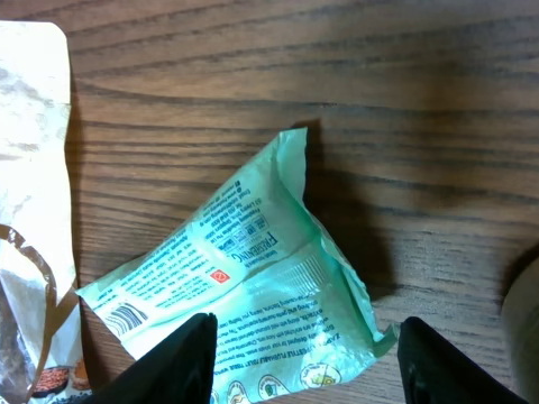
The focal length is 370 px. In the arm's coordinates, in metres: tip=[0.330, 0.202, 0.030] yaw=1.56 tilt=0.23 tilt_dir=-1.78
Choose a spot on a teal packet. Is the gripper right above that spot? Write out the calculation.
Teal packet: pixel (249, 265)
Going straight down, the gripper lands at: (320, 301)
Gap right in the image ≈ -0.023 m
Gap up in the image ≈ 0.007 m
Image right, in the arm's axes = (cos(yaw), sin(yaw)) = (cos(1.56), sin(1.56)) = (0.011, 1.000)
Image up, in the arm's axes = (-sin(yaw), cos(yaw)) = (-1.000, 0.011)
Move = gap right * image right + gap up * image up = -0.023 * (0.011, 1.000) + 0.007 * (-1.000, 0.011) = (-0.007, -0.023) m
Goal = tip + move = (0.330, 0.202) + (-0.007, -0.023) = (0.323, 0.179) m
Length of the move = sqrt((-0.007)^2 + (-0.023)^2) = 0.024 m
Lined up (within 0.02 m)? 0.024 >= 0.02, so no
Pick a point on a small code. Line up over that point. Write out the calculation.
Small code: pixel (127, 318)
Going straight down, the gripper lands at: (320, 301)
Gap right in the image ≈ -0.080 m
Gap up in the image ≈ -0.030 m
Image right, in the arm's axes = (cos(yaw), sin(yaw)) = (cos(1.56), sin(1.56)) = (0.011, 1.000)
Image up, in the arm's axes = (-sin(yaw), cos(yaw)) = (-1.000, 0.011)
Move = gap right * image right + gap up * image up = -0.080 * (0.011, 1.000) + (-0.030) * (-1.000, 0.011) = (0.029, -0.080) m
Goal = tip + move = (0.330, 0.202) + (0.029, -0.080) = (0.359, 0.122) m
Length of the move = sqrt(0.029^2 + (-0.080)^2) = 0.085 m
Lined up already (within 0.02 m)? 0.085 >= 0.02, so no
